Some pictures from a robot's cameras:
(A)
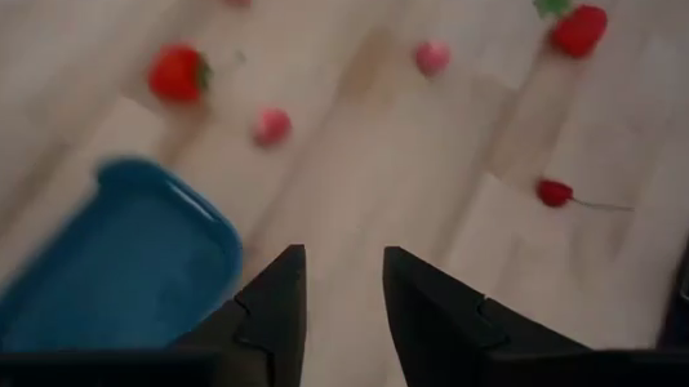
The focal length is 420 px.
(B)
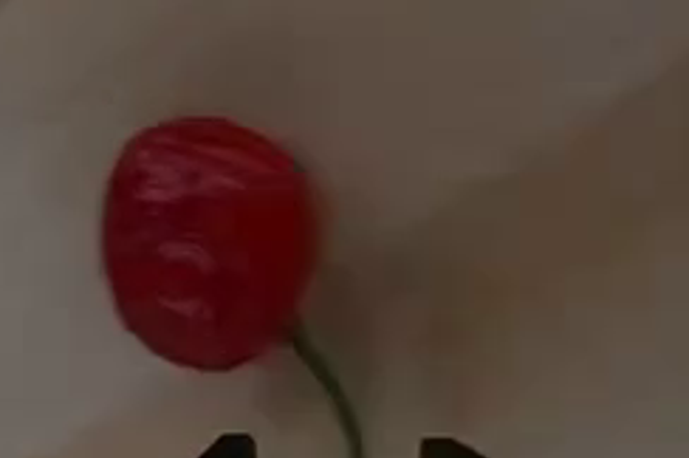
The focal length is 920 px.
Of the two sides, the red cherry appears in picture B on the left.
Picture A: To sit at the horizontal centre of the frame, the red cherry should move left.
